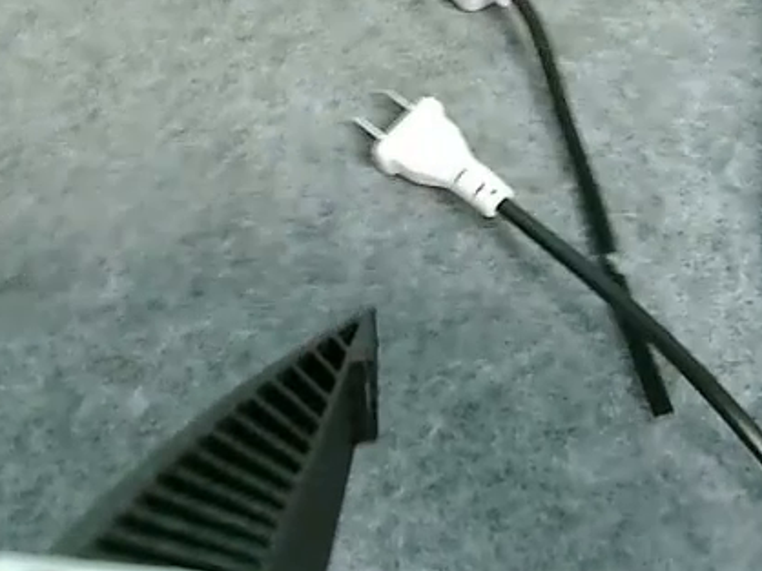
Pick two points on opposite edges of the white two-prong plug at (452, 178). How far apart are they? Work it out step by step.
Real span ≈ 3.9 cm
Endpoints: (395, 121), (491, 216)
Span in the image = √((491 - 395)² + (216 - 121)²) = 135 px
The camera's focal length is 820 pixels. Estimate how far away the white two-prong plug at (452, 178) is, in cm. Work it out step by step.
Distance = focal length · real span / span in the image = 820 · 3.9 / 135 = 23.7 cm
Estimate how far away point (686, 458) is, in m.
0.204
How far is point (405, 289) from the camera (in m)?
0.228
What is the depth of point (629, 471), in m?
0.204
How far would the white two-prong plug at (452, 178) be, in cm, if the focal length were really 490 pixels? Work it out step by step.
Distance = focal length · real span / span in the image = 490 · 3.9 / 135 = 14.2 cm
